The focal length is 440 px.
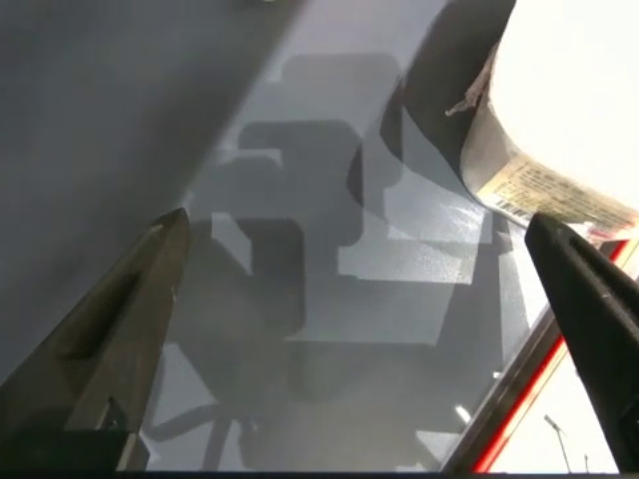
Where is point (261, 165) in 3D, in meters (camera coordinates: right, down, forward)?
(-0.022, -0.028, 0.169)

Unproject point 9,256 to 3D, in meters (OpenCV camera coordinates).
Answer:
(-0.135, 0.007, 0.191)

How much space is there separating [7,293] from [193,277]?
8.8 centimetres

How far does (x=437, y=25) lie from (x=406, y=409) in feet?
0.449

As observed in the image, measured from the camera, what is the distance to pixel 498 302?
0.488 ft

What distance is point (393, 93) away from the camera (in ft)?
0.523

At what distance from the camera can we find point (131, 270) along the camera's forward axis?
9.7 cm

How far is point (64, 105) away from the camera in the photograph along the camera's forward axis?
0.627ft

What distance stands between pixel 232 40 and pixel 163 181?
0.063 metres

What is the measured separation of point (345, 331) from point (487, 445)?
6.3cm

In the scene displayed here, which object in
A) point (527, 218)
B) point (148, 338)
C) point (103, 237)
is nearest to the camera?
point (148, 338)

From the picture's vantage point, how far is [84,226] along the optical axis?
7.24 inches

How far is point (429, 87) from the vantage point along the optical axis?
15.7 cm

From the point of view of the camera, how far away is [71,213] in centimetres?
18.6

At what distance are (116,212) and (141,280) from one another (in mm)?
98

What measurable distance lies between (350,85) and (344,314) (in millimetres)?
85

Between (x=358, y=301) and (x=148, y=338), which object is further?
(x=358, y=301)

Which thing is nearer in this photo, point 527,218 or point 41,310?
point 527,218

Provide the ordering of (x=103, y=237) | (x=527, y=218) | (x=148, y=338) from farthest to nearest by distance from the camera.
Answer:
(x=103, y=237)
(x=527, y=218)
(x=148, y=338)

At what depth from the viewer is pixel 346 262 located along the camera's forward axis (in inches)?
6.24

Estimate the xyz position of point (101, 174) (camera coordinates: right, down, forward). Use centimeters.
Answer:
(-9.1, -2.7, 18.4)

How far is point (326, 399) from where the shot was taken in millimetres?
155

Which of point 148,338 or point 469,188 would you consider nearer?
point 148,338
